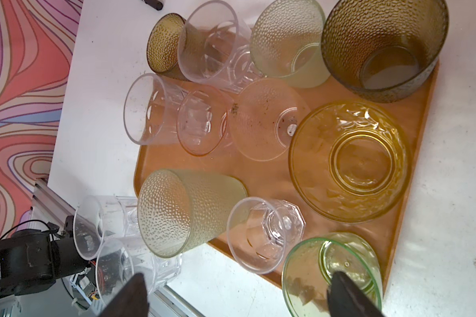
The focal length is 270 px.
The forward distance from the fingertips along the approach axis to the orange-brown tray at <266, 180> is 20.6cm.
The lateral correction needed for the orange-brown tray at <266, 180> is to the right.
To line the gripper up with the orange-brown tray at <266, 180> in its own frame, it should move 4.3cm to the right and 10.7cm down.
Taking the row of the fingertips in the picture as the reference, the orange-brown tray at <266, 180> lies above it.
